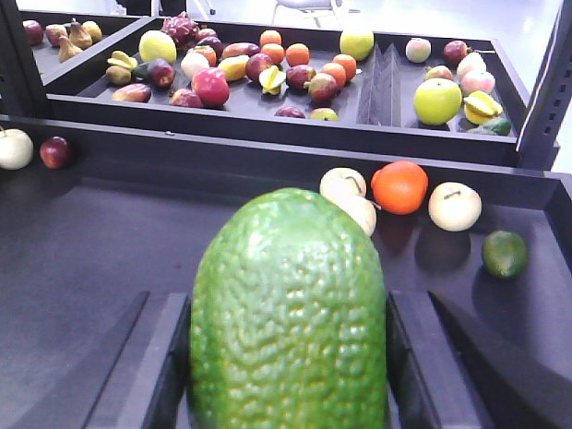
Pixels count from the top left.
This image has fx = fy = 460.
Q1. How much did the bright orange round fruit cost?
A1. I can't tell the price of the orange fruit from a photo.

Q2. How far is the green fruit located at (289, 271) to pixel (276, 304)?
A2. ~0.8 cm

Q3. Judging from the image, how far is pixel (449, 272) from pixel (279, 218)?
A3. ~65.7 cm

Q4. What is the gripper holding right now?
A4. It appears to be holding a large, glossy green object that looks like a fruit or vegetable.

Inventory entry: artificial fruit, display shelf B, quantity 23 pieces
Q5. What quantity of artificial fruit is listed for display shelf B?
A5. 23 pieces

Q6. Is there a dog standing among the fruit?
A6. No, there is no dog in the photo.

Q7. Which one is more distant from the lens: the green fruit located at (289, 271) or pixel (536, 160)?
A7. Pixel (536, 160)

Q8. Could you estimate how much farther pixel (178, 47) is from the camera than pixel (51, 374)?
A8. ~92.7 cm

